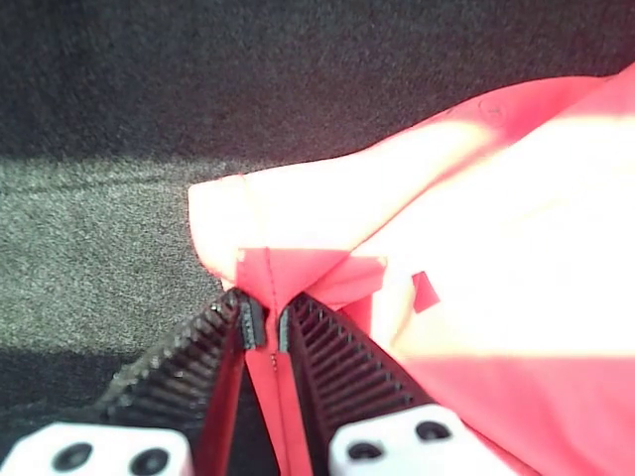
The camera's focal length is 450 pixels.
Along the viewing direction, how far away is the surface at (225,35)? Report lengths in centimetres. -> 15.0cm
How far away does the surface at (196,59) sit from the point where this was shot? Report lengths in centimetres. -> 15.2cm
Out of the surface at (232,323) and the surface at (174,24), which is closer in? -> the surface at (232,323)
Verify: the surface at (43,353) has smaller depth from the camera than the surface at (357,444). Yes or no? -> no
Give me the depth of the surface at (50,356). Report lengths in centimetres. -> 17.2cm
